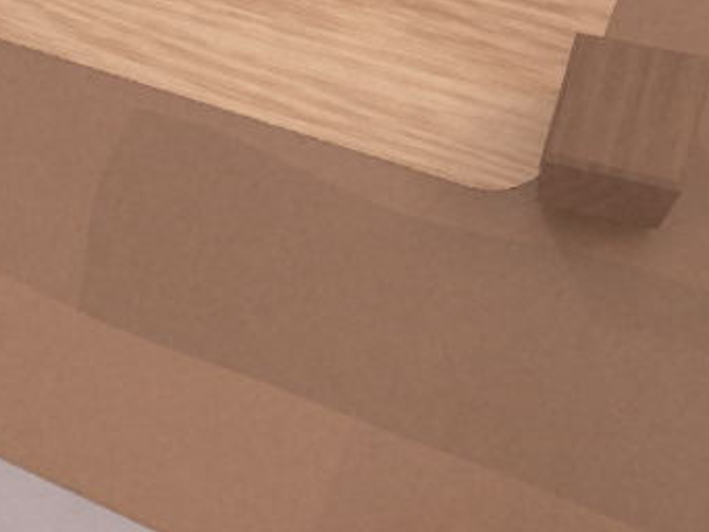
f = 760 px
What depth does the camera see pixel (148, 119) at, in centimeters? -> 20.1 centimetres.
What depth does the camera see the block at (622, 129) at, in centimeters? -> 14.6 centimetres.
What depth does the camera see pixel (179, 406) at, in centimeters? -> 18.1 centimetres.
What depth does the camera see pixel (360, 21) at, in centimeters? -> 19.5 centimetres.
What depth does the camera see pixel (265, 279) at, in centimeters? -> 18.4 centimetres.
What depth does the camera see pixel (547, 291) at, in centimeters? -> 16.9 centimetres.
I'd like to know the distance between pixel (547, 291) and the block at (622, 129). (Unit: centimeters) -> 4.0 centimetres.
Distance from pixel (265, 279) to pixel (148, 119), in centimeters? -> 5.3 centimetres.
